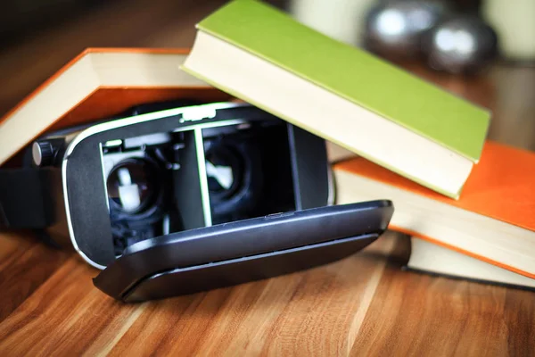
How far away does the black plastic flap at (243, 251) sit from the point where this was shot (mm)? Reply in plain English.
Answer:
Looking through the camera, the black plastic flap at (243, 251) is about 543 millimetres away.
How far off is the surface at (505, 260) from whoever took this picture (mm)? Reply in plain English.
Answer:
The distance from the camera to the surface at (505, 260) is 600 millimetres.
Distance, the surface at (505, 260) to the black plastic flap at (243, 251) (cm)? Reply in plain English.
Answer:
The distance of the surface at (505, 260) from the black plastic flap at (243, 251) is about 17.4 centimetres.
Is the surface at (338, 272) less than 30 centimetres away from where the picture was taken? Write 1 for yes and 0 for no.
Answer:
0
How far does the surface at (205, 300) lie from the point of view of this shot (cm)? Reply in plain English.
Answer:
The distance between the lens and the surface at (205, 300) is 59.0 centimetres.
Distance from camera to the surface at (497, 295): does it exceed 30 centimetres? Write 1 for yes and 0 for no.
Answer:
1
